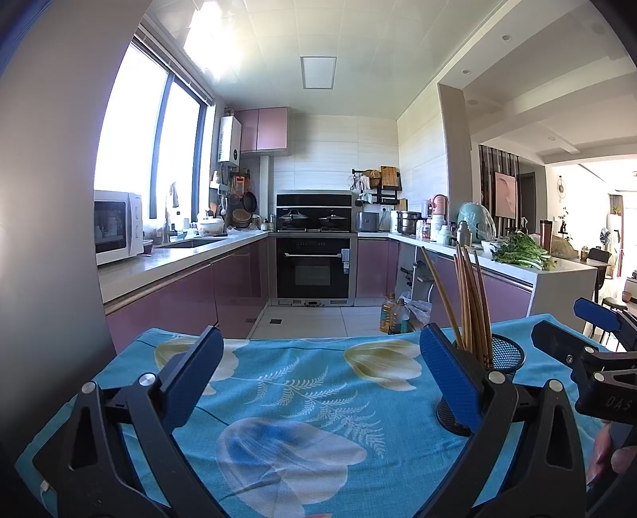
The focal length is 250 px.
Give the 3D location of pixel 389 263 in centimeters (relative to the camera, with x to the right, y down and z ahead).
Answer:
(70.5, 6.2, 244.7)

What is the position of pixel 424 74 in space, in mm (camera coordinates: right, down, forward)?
(910, -1615, 1572)

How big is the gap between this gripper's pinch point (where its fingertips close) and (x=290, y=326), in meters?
2.04

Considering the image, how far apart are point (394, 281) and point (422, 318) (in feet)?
2.56

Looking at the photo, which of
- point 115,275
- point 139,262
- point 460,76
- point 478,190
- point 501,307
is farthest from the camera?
point 478,190

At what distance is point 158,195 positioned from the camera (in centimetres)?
151.3

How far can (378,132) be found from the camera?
2.80 metres

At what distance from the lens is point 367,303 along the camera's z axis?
8.348ft

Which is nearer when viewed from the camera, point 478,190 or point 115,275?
point 115,275

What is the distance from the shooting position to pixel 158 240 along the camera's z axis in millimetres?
1248

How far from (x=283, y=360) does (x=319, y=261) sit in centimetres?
213.8

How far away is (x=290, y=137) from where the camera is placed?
8.994 feet

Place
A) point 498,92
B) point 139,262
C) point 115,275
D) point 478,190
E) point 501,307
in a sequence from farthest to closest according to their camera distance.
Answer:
point 478,190 > point 498,92 > point 501,307 > point 139,262 > point 115,275

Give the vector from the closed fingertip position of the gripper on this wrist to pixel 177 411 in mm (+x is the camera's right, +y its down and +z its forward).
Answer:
(-49, 18, -70)

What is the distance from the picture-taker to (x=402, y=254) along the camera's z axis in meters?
2.13

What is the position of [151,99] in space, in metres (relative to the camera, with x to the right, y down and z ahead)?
(-1.208, -1.122, 1.155)

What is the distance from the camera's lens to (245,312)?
5.457 ft

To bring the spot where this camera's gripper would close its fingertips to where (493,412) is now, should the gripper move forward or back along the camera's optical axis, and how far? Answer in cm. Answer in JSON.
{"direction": "back", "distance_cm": 8.4}

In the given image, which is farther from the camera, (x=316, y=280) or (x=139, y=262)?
(x=316, y=280)

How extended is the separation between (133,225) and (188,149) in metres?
1.63

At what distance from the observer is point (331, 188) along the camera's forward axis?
2.89 meters

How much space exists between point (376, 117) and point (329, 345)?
10.263 ft

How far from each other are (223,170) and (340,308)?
1.92 meters

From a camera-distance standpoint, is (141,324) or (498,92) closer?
(141,324)

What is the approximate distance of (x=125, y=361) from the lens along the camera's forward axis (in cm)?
27.3

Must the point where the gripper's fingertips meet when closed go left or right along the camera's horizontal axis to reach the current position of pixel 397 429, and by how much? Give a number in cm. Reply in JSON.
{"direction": "right", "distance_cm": 8.4}

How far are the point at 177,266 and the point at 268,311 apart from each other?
5.606 feet
